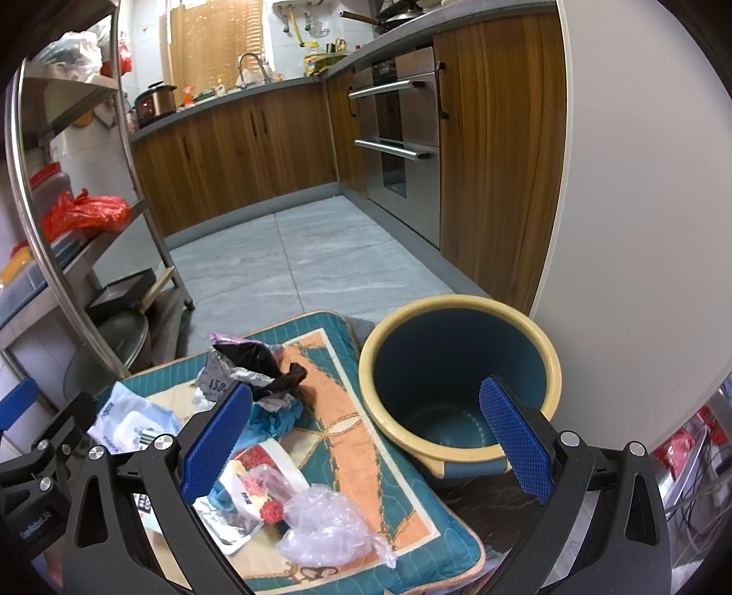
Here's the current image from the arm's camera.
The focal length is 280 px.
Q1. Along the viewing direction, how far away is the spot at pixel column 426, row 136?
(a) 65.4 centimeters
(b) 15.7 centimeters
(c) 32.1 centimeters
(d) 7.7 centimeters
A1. (a) 65.4 centimeters

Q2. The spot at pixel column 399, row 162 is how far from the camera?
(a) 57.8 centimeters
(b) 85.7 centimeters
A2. (b) 85.7 centimeters

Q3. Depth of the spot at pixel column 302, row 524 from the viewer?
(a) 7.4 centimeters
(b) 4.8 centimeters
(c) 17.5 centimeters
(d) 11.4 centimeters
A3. (c) 17.5 centimeters

